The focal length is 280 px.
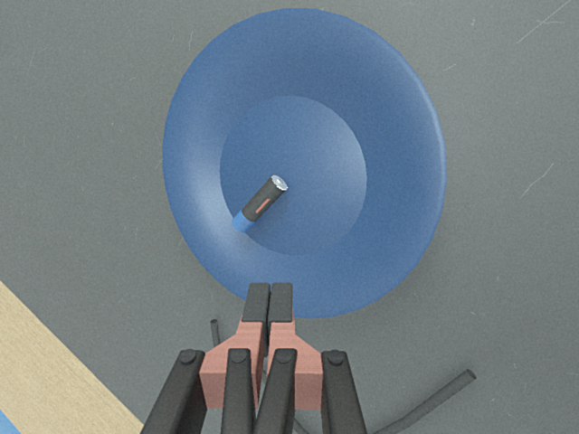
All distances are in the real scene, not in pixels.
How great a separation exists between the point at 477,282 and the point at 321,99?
148 mm

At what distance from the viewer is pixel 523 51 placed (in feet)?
0.442

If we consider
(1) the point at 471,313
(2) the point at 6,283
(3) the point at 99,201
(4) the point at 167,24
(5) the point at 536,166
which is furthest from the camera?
(2) the point at 6,283

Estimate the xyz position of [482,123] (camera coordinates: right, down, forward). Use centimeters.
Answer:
(10.3, -5.0, 14.8)

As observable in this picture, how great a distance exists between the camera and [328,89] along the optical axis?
0.548 ft

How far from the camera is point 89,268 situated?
33.3 cm

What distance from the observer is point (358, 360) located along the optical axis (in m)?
0.217

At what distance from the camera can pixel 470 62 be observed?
144 millimetres

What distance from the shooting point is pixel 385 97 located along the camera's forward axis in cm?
15.0

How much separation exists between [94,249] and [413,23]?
1.197ft

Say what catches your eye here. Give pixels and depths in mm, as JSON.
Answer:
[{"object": "plate", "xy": [326, 150], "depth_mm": 181}, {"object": "battery", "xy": [259, 203], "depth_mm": 194}]

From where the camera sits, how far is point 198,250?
0.228 meters

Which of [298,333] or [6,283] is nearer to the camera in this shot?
[298,333]

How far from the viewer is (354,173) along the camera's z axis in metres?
0.177

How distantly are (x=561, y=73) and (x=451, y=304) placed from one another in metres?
0.135

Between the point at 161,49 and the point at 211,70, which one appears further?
the point at 161,49

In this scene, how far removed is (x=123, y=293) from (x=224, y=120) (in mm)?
243

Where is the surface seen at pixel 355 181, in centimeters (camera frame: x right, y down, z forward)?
(4.3, -2.3, 17.8)
